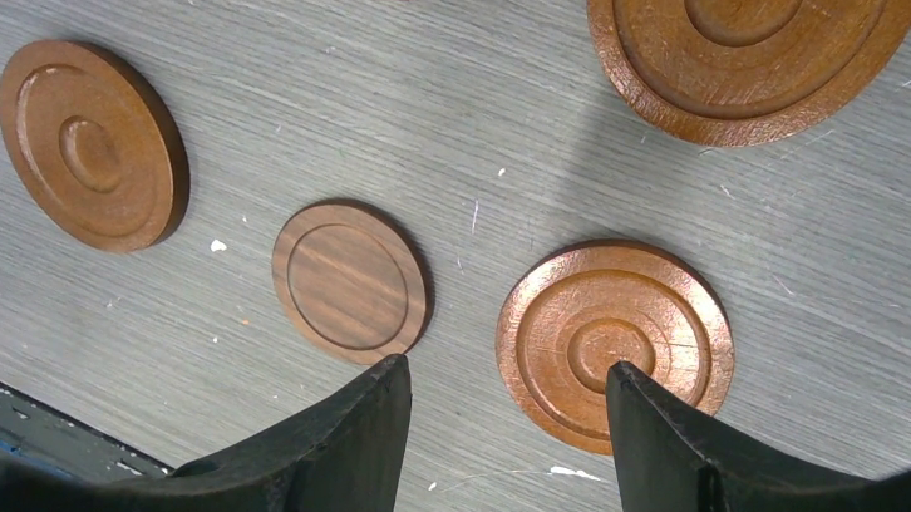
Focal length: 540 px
Q1. The brown coaster @ (87,122) sideways from the fingers: how far (m)? Just the number. Positive means right.
A1. -0.222

Q2. In the approach direction, what's the distance between the fingertips and the brown coaster @ (87,122) (m)? Just the number.
A2. 0.172

